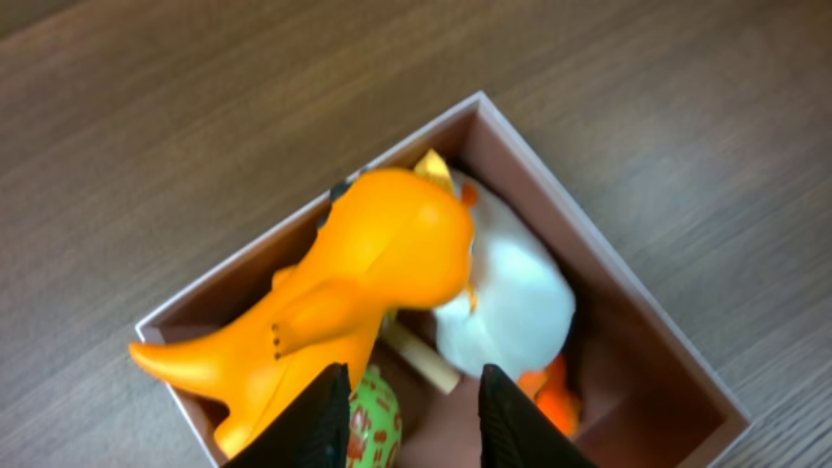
The approach-axis offset between the TCP and the green ball is 2.6 inches.
The green ball is positioned to the gripper's left.
Relative to where the gripper currently aims, the box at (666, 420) lies 5.1 inches right and 4.3 inches down.
With the gripper as reference, the white duck sits to the right.
The remaining forward travel before the fingers are even with the box is 3.2 inches.
